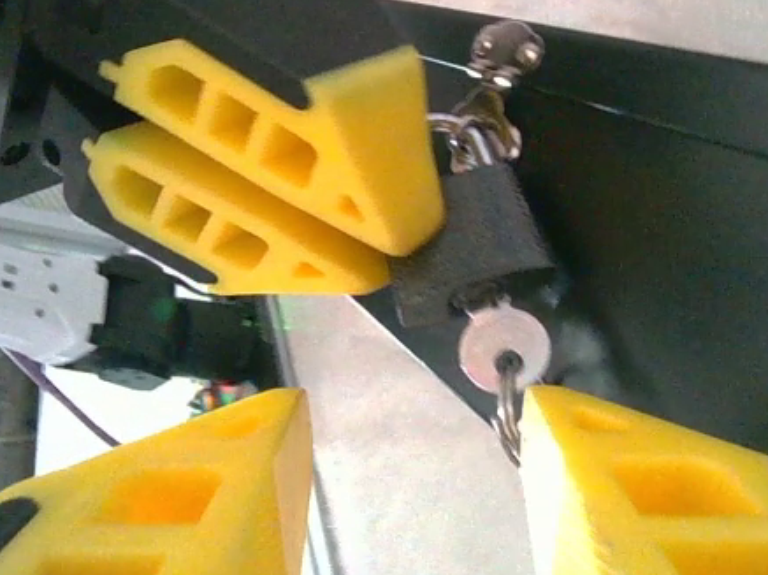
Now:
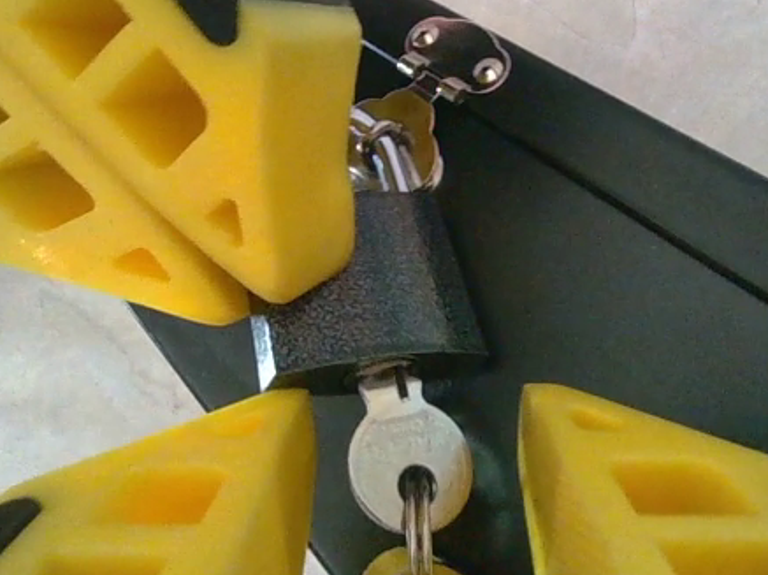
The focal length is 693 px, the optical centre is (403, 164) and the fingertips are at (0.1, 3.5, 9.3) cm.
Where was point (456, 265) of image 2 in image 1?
[526, 207]
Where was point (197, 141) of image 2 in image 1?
[316, 167]
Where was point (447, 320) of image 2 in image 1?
[518, 247]
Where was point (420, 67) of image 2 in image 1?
[485, 69]
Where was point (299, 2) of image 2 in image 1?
[352, 62]
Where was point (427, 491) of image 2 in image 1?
[515, 366]
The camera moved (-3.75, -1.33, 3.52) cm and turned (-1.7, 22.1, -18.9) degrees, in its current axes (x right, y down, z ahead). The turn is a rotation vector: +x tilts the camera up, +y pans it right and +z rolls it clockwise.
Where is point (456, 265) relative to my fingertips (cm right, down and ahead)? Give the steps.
In image 1: (526, 207)
Lens distortion: small
Without the rotation = (526, 207) rotated by (1.7, -22.1, 18.9) degrees = (243, 180)
Disparity in x = 243 − 456 = -213 px
Pixels from centre = 243 − 403 = -160 px
Depth = (focal length × move right − pixels from centre × move ahead) / disparity = (693 × (-3.75) − (-160) × 3.52) / (-213) = (-2598.75 − (-563.2)) / (-213) = -2035.55 / (-213) = 9.6 cm
Right of the camera = (x − centre x) × depth / focal length = (456 − 403) × 9.6 / 693 = 0.7 cm
Down from the camera = (y − centre y) × depth / focal length = (265 − 164) × 9.6 / 693 = 1.4 cm
From the fingertips = (right, down, depth) − fingertips = (0.7, 1.4, 9.6) − (0.1, 3.5, 9.3) = (0.6, -2.1, 0.3) cm
Would the fingertips close on that exact spot? maybe
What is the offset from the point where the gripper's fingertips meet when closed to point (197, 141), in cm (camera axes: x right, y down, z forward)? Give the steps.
In image 1: (316, 167)
Lens distortion: small
Without the rotation = (316, 167) rotated by (1.7, -22.1, 18.9) degrees = (28, 65)
Disparity in x = 28 − 197 = -169 px
Pixels from centre = 28 − 403 = -375 px
Depth = (focal length × move right − pixels from centre × move ahead) / disparity = (693 × (-3.75) − (-375) × 3.52) / (-169) = (-2598.75 − (-1320)) / (-169) = -1278.75 / (-169) = 7.6 cm
Right of the camera = (x − centre x) × depth / focal length = (197 − 403) × 7.6 / 693 = -2.3 cm
Down from the camera = (y − centre y) × depth / focal length = (141 − 164) × 7.6 / 693 = -0.3 cm
From the fingertips = (right, down, depth) − fingertips = (-2.3, -0.3, 7.6) − (0.1, 3.5, 9.3) = (-2.4, -3.8, -1.7) cm
Would the fingertips close on that exact spot? no
